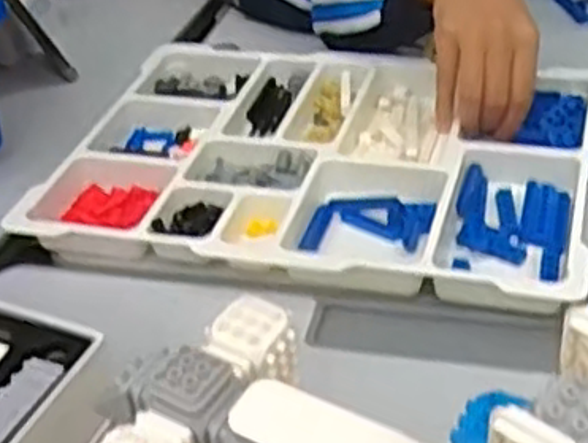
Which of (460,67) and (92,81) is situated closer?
(460,67)

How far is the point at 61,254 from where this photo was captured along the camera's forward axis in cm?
66.7

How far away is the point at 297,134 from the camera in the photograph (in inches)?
28.98

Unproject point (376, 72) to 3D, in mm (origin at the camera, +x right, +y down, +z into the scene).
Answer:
(68, -122, 786)

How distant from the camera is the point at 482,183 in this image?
670 millimetres

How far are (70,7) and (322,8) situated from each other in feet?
0.974

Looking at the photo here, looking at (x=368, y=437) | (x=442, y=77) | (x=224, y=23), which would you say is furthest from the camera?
(x=224, y=23)

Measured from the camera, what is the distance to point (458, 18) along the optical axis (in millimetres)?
683

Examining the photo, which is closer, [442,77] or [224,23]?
[442,77]

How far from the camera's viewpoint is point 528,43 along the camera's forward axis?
672 millimetres

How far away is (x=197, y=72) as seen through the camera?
0.838 metres

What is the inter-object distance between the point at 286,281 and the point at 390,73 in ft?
0.789

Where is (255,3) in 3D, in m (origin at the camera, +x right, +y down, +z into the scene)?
(-0.037, -0.212, 0.939)

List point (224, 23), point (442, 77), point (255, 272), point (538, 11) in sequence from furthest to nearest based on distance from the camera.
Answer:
point (224, 23) → point (538, 11) → point (442, 77) → point (255, 272)

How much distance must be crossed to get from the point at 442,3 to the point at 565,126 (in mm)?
130

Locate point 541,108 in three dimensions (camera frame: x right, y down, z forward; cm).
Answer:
(18.8, -8.5, 72.6)

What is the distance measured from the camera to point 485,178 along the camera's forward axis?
2.206 feet

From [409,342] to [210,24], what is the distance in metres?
0.493

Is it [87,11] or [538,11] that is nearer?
[538,11]

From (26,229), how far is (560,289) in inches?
13.79

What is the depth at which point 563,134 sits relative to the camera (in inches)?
27.66

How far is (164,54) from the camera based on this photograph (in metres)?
0.834

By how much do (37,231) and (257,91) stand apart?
0.225m
